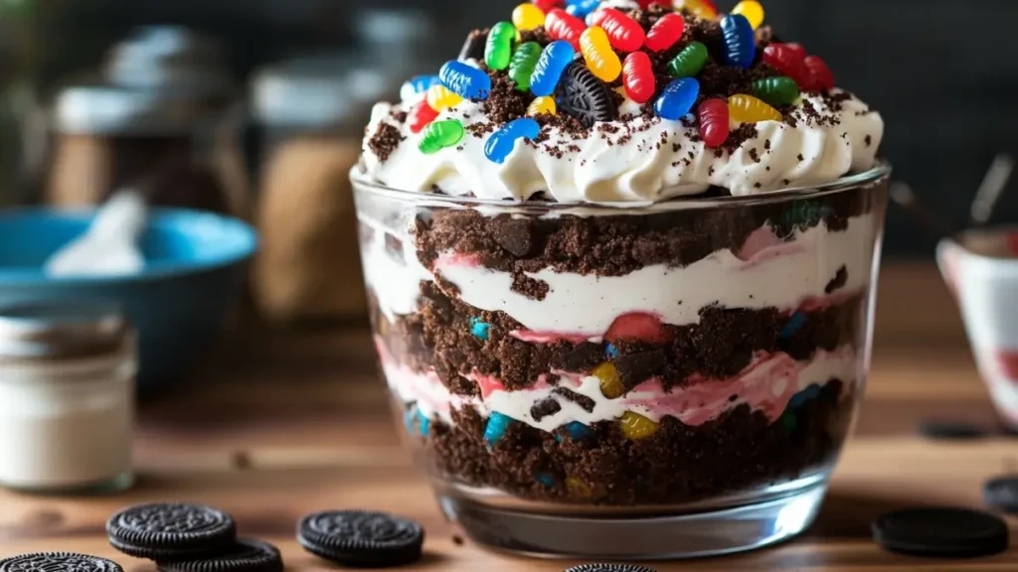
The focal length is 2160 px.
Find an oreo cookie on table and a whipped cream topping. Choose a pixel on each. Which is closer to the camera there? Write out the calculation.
Oreo cookie on table: pixel (940, 532), depth: about 78.3 cm
Whipped cream topping: pixel (632, 155), depth: about 71.2 cm
Depths: 71.2 < 78.3
Answer: whipped cream topping
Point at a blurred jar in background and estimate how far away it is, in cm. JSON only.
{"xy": [308, 187], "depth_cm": 112.8}
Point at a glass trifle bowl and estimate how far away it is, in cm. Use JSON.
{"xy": [624, 358], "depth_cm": 72.2}
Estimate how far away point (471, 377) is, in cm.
74.5
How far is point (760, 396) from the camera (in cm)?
74.1
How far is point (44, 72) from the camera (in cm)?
137.4
